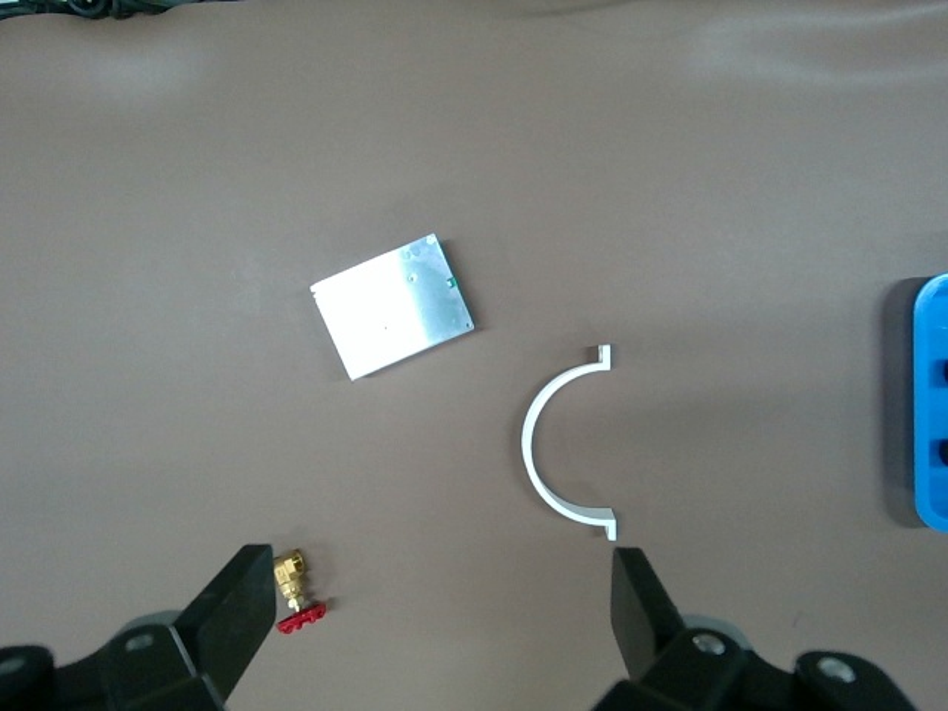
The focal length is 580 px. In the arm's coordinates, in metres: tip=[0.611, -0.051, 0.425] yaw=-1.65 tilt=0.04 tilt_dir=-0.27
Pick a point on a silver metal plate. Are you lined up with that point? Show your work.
Silver metal plate: pixel (396, 304)
Spot straight below the gripper: (466, 403)
Offset right in the picture ≈ -0.065 m
Offset up in the picture ≈ 0.102 m
Picture right, in the arm's axes = (cos(yaw), sin(yaw)) = (cos(-1.65), sin(-1.65)) = (-0.079, -0.997)
Picture up, in the arm's axes = (-sin(yaw), cos(yaw)) = (0.997, -0.079)
Move = offset right · picture right + offset up · picture up = -0.065 · (-0.079, -0.997) + 0.102 · (0.997, -0.079) = (0.107, 0.057) m
Target = tip + move = (0.611, -0.051) + (0.107, 0.057) = (0.718, 0.006) m
Length of the move = √(0.107² + 0.057²) = 0.121 m
Lined up (within 0.02 m)? 0.121 ≥ 0.02, so no
